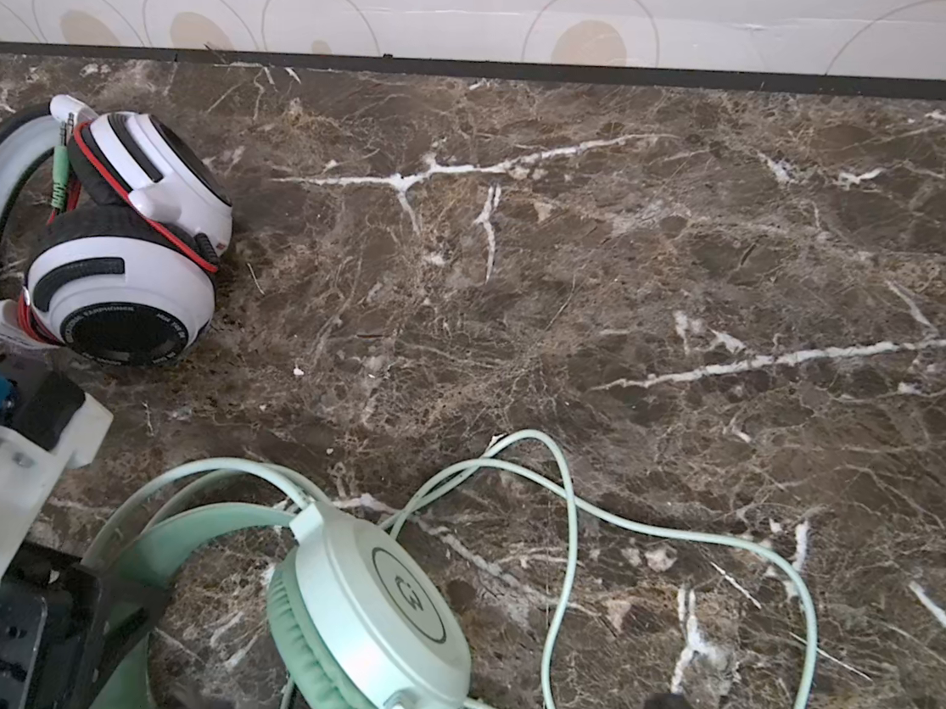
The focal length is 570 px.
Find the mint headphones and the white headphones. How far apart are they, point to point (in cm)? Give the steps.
Mint headphones: at (363, 625), depth ~ 22.0 cm
White headphones: at (114, 299), depth ~ 31.2 cm
Offset across the image ~ 19.9 cm
Depth offset = 31.2 - 22.0 = 9.2 cm
Straight-line distance = sqrt(offset across the image**2 + depth offset**2) = sqrt(19.9**2 + 9.2**2) = 21.9 cm
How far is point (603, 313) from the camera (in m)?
0.362
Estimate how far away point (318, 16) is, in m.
0.465
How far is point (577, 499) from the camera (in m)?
0.327
